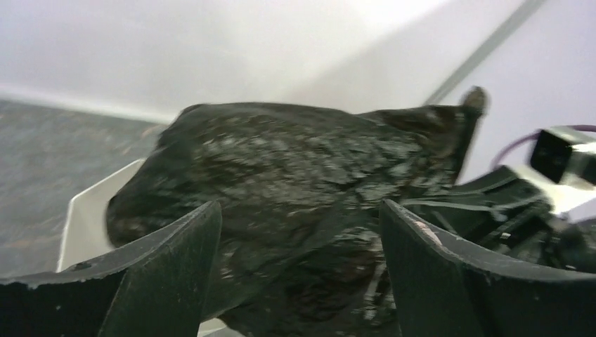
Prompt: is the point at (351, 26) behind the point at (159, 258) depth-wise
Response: yes

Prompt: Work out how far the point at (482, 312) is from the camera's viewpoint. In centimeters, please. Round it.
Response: 7 centimetres

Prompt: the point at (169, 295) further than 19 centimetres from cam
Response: no

